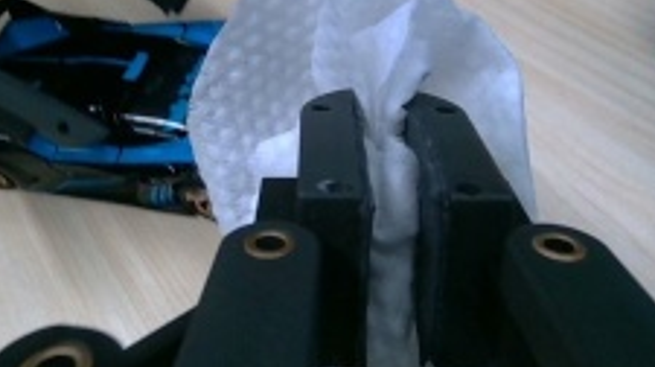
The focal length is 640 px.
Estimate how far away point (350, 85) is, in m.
0.114
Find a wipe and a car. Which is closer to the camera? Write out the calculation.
Wipe: at (347, 21), depth ≈ 12.4 cm
Car: at (59, 115), depth ≈ 18.3 cm
Depths: 12.4 < 18.3
Closer to the camera: wipe
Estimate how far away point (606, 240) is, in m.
0.164
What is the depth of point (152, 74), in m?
0.205
